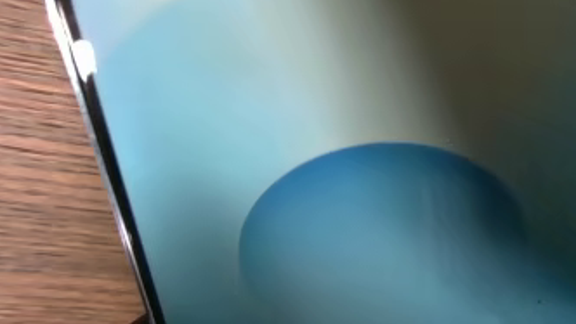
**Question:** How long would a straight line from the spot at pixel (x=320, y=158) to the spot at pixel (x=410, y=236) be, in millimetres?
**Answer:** The distance of the spot at pixel (x=320, y=158) from the spot at pixel (x=410, y=236) is about 18 mm.

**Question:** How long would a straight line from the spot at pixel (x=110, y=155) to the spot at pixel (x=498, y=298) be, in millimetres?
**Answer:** The distance of the spot at pixel (x=110, y=155) from the spot at pixel (x=498, y=298) is about 59 mm.

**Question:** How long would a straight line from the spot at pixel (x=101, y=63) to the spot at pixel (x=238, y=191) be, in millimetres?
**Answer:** The distance of the spot at pixel (x=101, y=63) from the spot at pixel (x=238, y=191) is about 23 mm.

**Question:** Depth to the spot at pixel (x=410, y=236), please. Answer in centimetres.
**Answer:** The spot at pixel (x=410, y=236) lies at roughly 7.8 cm from the camera.

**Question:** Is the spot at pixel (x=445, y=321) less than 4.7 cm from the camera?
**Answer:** no

